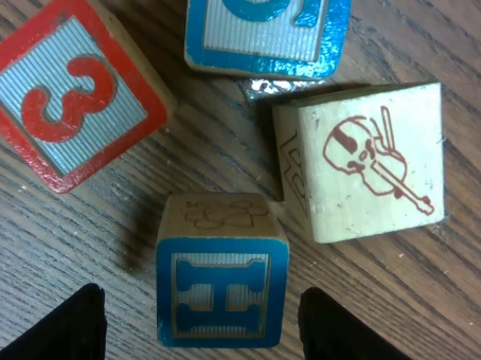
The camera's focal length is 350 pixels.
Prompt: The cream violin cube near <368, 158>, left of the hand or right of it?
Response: right

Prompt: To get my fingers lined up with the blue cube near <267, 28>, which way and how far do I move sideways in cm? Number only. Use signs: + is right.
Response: +1.1

